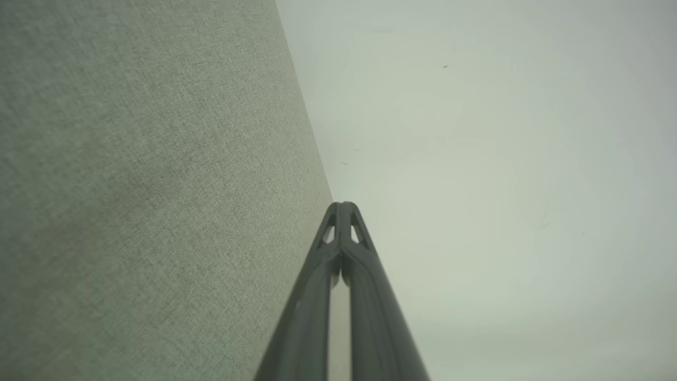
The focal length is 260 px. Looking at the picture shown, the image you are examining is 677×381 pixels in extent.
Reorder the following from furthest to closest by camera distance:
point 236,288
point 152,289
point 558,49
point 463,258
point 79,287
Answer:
point 463,258
point 558,49
point 236,288
point 152,289
point 79,287

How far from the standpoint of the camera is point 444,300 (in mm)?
819

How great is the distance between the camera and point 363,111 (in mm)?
557

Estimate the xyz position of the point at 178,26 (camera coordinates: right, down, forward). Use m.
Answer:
(-0.085, -0.085, 0.135)

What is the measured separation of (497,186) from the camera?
568 mm

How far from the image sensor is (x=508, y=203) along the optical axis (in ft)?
1.909

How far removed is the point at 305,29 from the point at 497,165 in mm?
480

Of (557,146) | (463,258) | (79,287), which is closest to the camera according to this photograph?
(79,287)

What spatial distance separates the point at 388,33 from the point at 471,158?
310mm

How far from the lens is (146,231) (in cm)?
11.1

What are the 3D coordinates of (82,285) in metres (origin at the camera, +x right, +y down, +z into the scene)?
(-0.092, 0.037, 0.089)

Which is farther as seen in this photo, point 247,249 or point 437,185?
point 437,185

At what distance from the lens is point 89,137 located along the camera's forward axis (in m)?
0.093

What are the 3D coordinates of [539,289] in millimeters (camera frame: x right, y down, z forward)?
(535, 277, 645)

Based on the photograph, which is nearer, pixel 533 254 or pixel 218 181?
pixel 218 181

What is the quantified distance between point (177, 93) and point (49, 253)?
0.087 metres

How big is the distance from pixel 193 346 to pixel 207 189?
82mm

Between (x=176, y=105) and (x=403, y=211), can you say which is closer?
(x=176, y=105)

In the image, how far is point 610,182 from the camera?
500 mm

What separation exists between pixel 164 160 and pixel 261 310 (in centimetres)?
11.9

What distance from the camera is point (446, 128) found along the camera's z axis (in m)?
0.537

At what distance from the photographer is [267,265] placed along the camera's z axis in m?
0.191

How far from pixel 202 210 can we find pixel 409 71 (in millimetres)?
467
